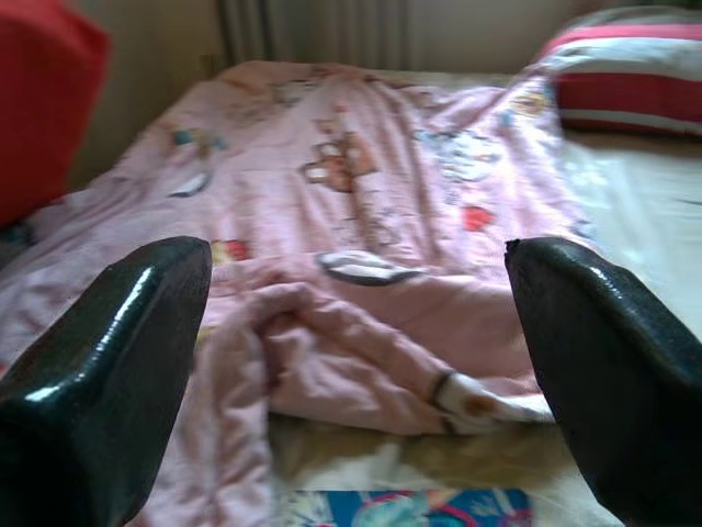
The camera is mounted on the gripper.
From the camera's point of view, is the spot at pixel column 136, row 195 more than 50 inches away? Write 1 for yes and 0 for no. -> 0
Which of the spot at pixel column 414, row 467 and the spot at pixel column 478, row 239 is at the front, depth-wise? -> The spot at pixel column 414, row 467.
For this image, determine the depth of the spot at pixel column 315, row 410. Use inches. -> About 16.4 inches.
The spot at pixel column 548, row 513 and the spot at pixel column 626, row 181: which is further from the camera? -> The spot at pixel column 626, row 181.
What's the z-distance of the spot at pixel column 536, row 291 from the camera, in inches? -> About 3.5 inches.
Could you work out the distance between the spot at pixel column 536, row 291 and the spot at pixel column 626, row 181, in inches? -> About 33.0 inches.
